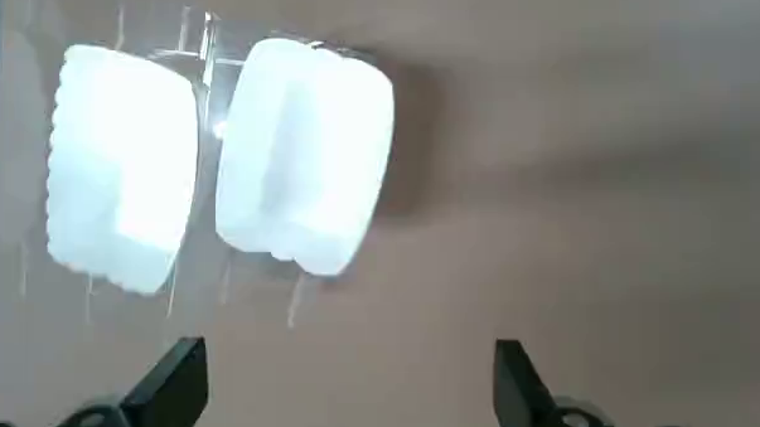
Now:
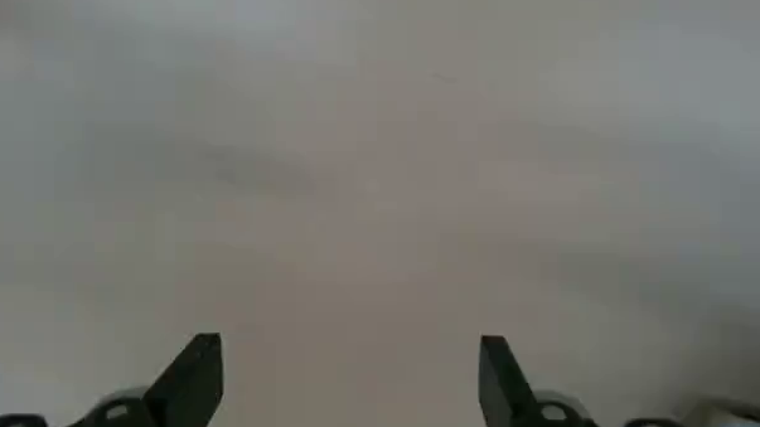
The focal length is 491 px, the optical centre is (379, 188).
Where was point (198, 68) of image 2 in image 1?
[546, 159]
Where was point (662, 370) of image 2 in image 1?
out of view
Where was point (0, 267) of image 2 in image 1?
[387, 412]
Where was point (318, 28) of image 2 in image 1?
[663, 78]
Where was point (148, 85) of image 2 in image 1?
[498, 192]
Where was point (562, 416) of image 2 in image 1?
on the gripper
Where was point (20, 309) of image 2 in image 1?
out of view
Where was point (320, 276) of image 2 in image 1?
[738, 312]
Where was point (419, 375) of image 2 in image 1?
out of view
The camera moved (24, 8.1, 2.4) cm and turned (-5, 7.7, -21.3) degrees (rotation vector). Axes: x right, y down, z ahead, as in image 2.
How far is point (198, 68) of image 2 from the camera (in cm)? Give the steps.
Same point in image 1: (546, 159)
Lens distortion: small
Without the rotation = (546, 159) rotated by (5, -7.7, 21.3) degrees = (484, 167)
Shift in x = 484 - 198 = 286 px
Pixels from centre = 484 - 379 = 105 px
Depth = (focal length * move right - pixels from centre * move ahead) / shift = (491 * 24 - 105 * 2.4) / 286 = (11784 - 252) / 286 = 11532 / 286 = 40.3 cm
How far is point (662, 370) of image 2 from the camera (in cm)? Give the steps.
Same point in image 1: out of view, so can't triangulate
Estimated depth ~ 38.7 cm
